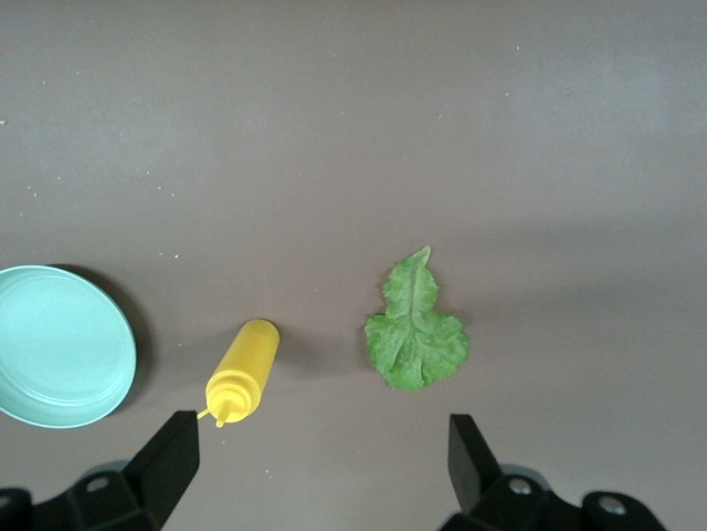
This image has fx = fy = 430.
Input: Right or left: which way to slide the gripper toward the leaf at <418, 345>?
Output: right
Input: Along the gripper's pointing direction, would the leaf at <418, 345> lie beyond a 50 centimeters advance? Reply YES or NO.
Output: NO
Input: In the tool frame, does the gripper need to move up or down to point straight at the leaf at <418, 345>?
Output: down
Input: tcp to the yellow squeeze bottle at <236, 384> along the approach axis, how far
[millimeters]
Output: 189 millimeters
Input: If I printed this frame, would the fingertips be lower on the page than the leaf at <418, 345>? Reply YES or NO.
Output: YES
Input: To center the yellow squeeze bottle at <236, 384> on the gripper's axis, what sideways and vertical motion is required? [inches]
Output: left 3.4 inches; down 2.4 inches
